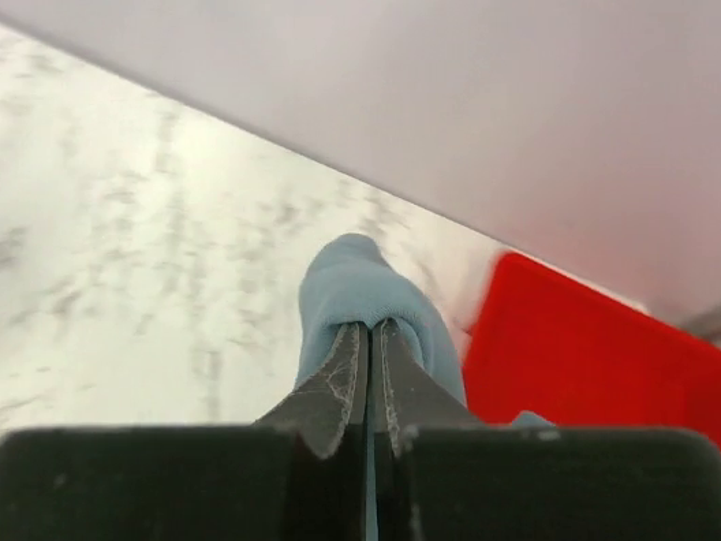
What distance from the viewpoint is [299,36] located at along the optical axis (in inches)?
19.93

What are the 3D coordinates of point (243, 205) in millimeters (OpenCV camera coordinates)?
(-128, -72, 593)

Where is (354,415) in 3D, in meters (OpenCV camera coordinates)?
(-0.001, 0.022, 0.083)

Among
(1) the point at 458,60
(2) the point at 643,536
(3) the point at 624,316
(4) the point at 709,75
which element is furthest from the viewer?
(3) the point at 624,316

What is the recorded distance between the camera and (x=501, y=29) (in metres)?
0.427

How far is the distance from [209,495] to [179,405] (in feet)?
1.609

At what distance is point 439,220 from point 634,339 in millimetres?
253

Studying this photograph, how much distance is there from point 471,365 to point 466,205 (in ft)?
0.666

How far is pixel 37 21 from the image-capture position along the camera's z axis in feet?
2.018

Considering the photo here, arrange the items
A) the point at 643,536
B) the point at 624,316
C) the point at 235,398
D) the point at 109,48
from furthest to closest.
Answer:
the point at 109,48
the point at 624,316
the point at 235,398
the point at 643,536

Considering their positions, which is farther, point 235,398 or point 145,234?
point 145,234

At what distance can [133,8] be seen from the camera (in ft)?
1.812

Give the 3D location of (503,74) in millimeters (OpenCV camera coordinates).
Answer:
(126, -172, 460)

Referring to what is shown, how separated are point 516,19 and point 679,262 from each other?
0.330 m

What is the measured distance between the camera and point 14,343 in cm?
48.0

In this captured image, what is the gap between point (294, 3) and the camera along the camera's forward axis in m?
0.479

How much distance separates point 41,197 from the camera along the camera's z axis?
1.794ft

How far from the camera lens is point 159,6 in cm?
53.6

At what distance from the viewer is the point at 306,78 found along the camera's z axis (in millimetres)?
546

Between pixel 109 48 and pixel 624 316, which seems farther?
pixel 109 48

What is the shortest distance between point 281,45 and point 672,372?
543 millimetres

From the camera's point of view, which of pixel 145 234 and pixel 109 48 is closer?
pixel 145 234

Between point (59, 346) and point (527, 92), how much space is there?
477 millimetres
